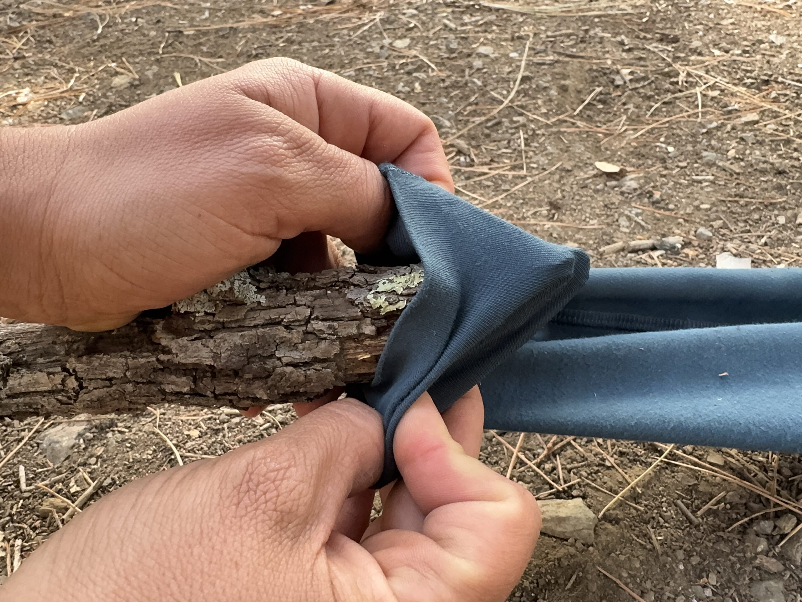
Question: How wide is the gray stone at (x=568, y=519), so I know how far to open the claw?
Answer: Somewhere near 0.030 m.

